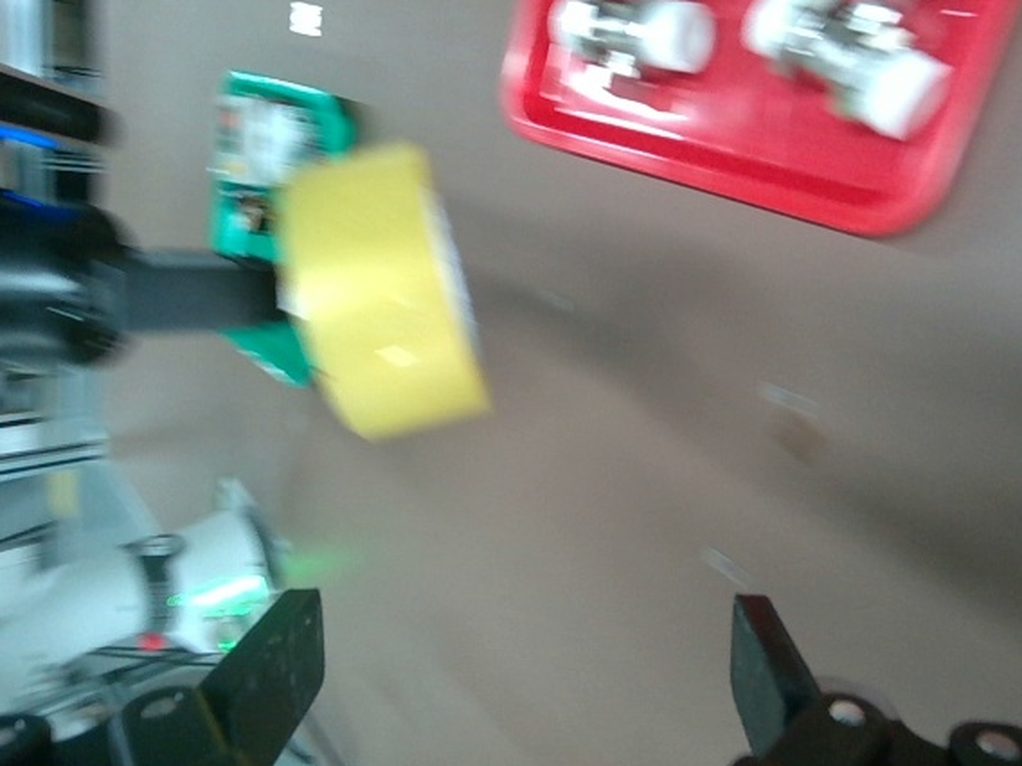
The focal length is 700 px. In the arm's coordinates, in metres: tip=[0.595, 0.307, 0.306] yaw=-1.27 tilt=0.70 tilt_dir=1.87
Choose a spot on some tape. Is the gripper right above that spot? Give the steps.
Tape: pixel (378, 290)
Going straight down, the gripper lands at: (903, 408)
Error right in the picture ≈ -0.099 m
Error up in the picture ≈ 0.074 m
Picture right, in the arm's axes = (cos(yaw), sin(yaw)) = (cos(-1.27), sin(-1.27)) = (0.296, -0.955)
Picture up, in the arm's axes = (-sin(yaw), cos(yaw)) = (0.955, 0.296)
Move = error right * picture right + error up * picture up = -0.099 * (0.296, -0.955) + 0.074 * (0.955, 0.296) = (0.041, 0.116) m
Goal = tip + move = (0.595, 0.307) + (0.041, 0.116) = (0.636, 0.423) m
Length of the move = sqrt(0.041^2 + 0.116^2) = 0.123 m
Lined up (within 0.02 m)? 0.123 >= 0.02, so no
